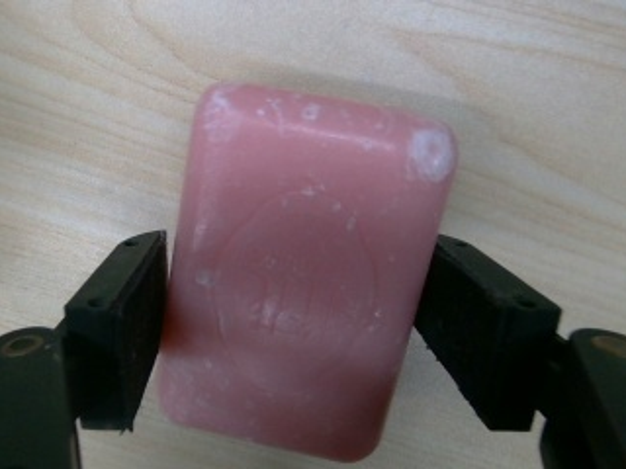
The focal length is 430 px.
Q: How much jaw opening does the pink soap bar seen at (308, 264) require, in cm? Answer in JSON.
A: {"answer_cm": 4.4}
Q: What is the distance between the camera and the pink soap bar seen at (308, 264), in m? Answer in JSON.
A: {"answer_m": 0.073}
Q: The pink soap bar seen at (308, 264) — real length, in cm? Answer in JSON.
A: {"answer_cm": 6.4}
